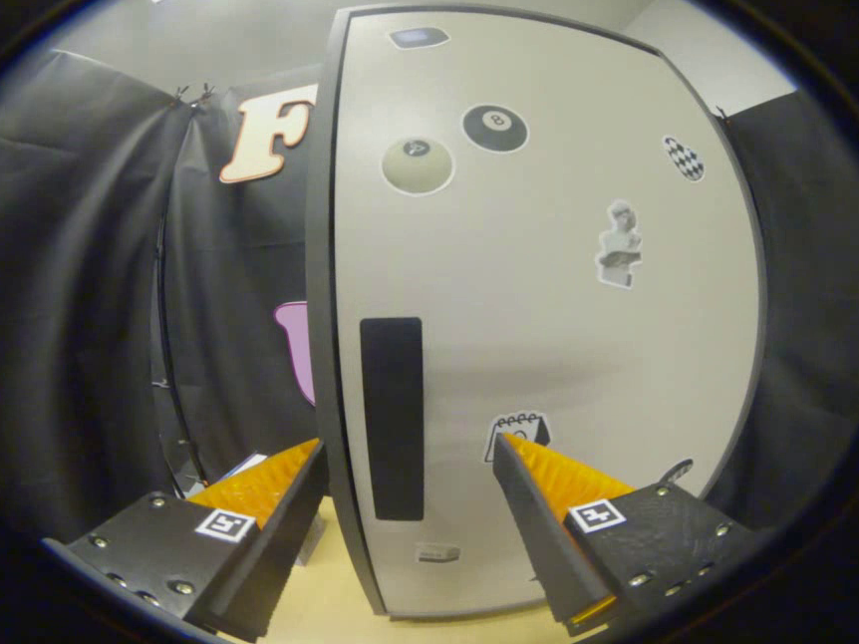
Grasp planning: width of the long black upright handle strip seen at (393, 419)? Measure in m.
Somewhere near 0.035 meters.

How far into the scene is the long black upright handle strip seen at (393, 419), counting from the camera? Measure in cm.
I'd estimate 18.6 centimeters.

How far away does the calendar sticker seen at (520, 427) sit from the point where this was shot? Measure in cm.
Depth: 18.4 centimeters.

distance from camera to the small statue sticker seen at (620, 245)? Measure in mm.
176 millimeters or so.

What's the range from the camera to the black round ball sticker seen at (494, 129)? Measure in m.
0.174 meters, roughly.

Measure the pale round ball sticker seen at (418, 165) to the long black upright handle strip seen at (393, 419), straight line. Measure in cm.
Looks like 17.4 centimeters.

